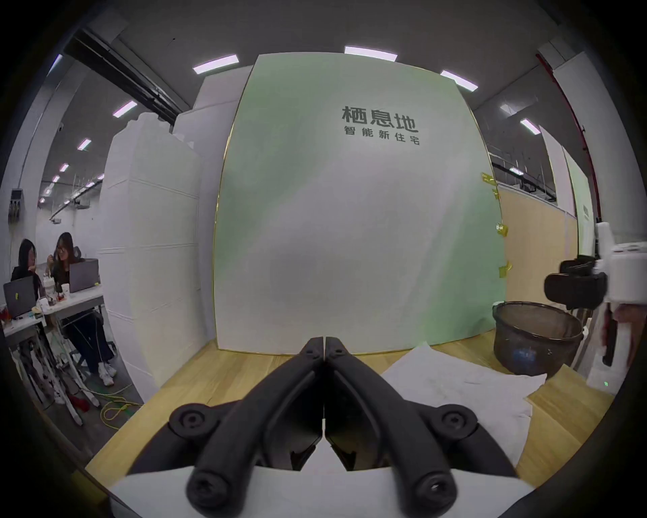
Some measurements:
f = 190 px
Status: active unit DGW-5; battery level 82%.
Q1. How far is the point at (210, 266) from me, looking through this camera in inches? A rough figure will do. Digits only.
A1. 19

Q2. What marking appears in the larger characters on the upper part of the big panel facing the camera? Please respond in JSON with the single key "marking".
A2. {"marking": "栖息地"}

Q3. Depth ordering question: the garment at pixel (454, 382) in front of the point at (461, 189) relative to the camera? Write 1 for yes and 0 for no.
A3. 1

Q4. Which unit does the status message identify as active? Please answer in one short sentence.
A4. The active unit is DGW-5.

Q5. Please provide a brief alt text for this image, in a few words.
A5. Black gripper before a panelled indoor workspace

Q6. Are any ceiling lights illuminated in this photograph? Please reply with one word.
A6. Yes

